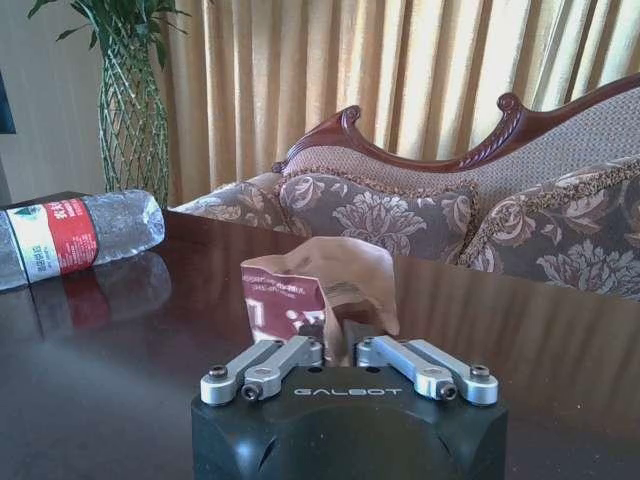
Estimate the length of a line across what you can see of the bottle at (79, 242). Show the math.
True size ≈ 6.1 cm
Edges: (71, 200), (84, 267)
Size in the image = sqrt((84 - 71)^2 + (267 - 200)^2) = 68 px
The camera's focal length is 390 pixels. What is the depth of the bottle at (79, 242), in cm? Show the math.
Distance from the camera = focal length * true size / size in the image = 390 * 6.1 / 68 = 35.0 cm
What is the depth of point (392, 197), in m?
1.371
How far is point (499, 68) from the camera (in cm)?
176.4
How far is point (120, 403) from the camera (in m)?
0.216
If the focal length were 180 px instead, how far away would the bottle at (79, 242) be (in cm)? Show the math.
Distance from the camera = focal length * true size / size in the image = 180 * 6.1 / 68 = 16.1 cm
